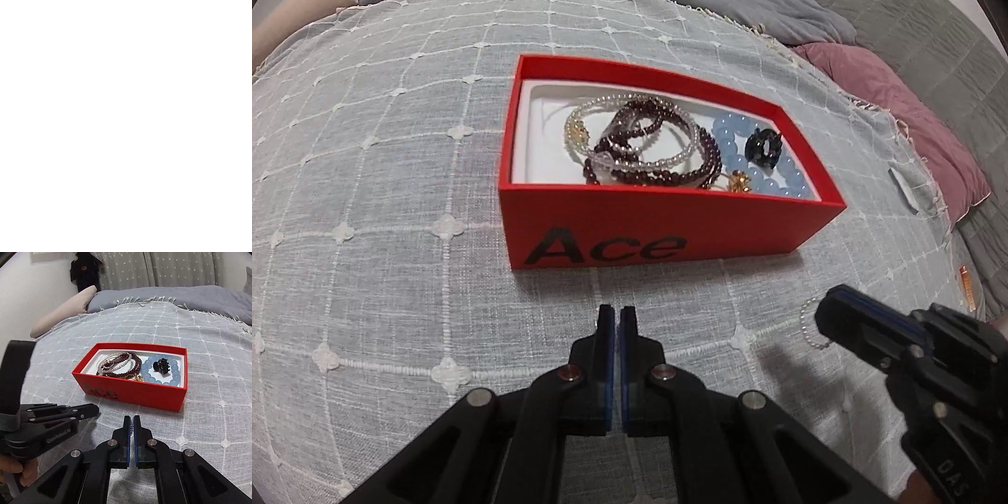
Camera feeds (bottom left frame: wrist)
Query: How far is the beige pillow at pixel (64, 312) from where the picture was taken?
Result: 0.721m.
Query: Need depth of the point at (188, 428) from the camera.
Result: 0.141m.
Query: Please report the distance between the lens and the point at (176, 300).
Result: 0.508m.
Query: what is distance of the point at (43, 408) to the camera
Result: 0.141m.
